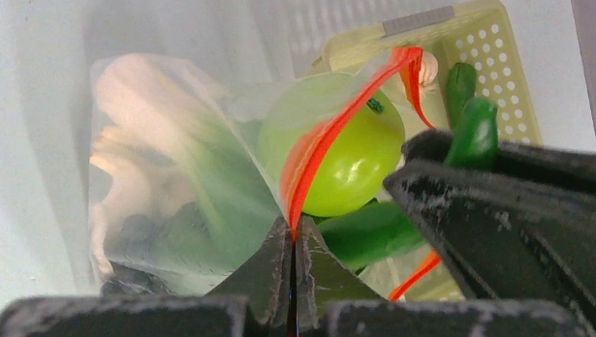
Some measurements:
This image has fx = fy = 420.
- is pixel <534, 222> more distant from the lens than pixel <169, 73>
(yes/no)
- No.
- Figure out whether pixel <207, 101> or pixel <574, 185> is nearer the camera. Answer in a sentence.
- Pretty sure it's pixel <574, 185>.
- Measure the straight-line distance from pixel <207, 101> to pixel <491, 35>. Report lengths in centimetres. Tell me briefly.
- Just about 29.0 cm.
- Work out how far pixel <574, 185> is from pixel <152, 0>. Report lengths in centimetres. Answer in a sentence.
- It comes to 36.3 cm.
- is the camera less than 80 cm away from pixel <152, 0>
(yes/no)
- Yes.
